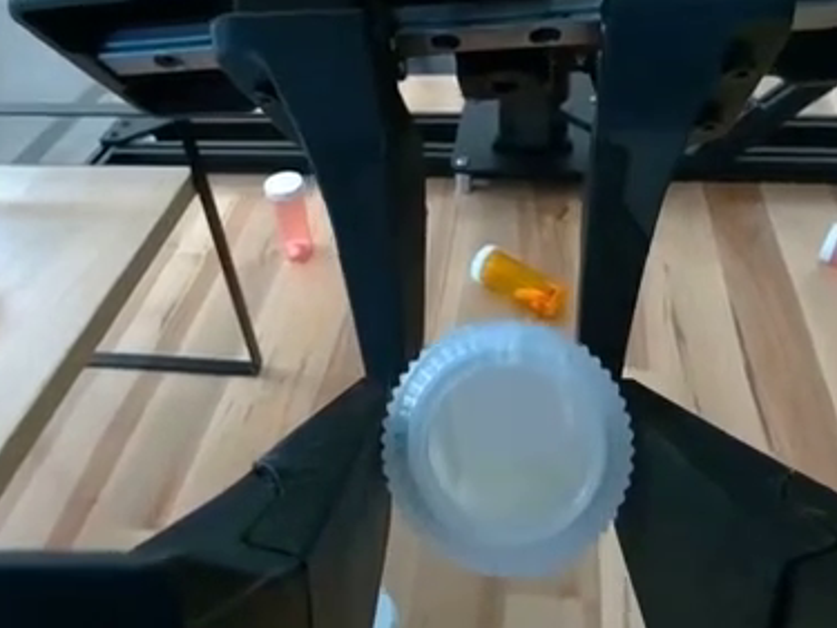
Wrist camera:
After exchanging the positions of the cap at column 507, row 452 and the pink medicine bottle at column 284, row 188, would the camera see the pink medicine bottle at column 284, row 188 as the nearer of the two? Yes
In standard pixel coordinates, does the cap at column 507, row 452 have a larger x-coordinate than the pink medicine bottle at column 284, row 188? Yes
If the pink medicine bottle at column 284, row 188 tows the cap at column 507, row 452 behind it, which way is the pair heading in the image, right or left? Left
To make the cap at column 507, row 452 as far from the camera as the pink medicine bottle at column 284, row 188, which way would the cap at column 507, row 452 need to move, away from the camera or toward the camera? Away from the camera
